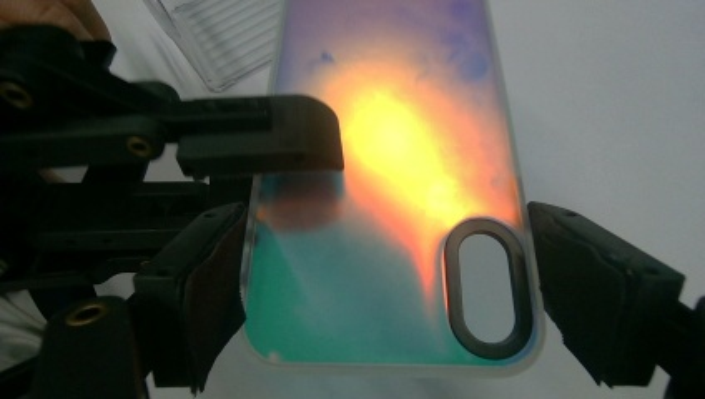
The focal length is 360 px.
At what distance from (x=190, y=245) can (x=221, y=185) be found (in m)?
0.05

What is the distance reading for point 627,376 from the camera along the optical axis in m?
0.07

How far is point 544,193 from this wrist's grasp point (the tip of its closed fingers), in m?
0.12

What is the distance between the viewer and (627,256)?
65mm

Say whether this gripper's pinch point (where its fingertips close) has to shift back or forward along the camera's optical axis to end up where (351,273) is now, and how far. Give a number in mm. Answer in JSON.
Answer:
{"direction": "back", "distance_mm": 34}

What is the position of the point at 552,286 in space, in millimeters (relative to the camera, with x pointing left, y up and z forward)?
(-45, -20, 81)

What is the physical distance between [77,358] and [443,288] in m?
0.06

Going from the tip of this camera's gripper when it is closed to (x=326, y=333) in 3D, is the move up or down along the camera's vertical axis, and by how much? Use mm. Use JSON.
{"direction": "down", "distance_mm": 23}

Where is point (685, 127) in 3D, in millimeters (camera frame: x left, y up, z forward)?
(-177, 38, 191)

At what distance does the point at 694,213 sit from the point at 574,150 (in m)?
0.06

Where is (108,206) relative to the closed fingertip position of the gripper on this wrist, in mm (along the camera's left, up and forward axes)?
(86, 4, 1)

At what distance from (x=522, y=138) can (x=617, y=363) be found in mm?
155

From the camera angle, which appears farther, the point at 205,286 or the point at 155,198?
the point at 155,198

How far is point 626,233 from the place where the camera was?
17.3 cm

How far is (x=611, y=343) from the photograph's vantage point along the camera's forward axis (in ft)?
0.21

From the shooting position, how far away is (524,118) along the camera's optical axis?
0.20 meters

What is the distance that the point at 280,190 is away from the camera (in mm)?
88

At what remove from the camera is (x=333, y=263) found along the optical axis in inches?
3.12

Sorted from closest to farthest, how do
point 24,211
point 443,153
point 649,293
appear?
point 649,293, point 443,153, point 24,211

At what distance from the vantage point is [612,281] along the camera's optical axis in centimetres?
6.5

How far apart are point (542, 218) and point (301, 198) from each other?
55 mm

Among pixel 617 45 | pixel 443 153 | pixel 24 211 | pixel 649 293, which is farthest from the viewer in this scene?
pixel 617 45

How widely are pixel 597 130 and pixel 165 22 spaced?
256 mm

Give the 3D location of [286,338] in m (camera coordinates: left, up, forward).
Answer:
(0.015, -0.031, 0.081)

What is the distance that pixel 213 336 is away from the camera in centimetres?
7.0

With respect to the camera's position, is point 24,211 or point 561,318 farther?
point 24,211

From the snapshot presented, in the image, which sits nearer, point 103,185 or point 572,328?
point 572,328
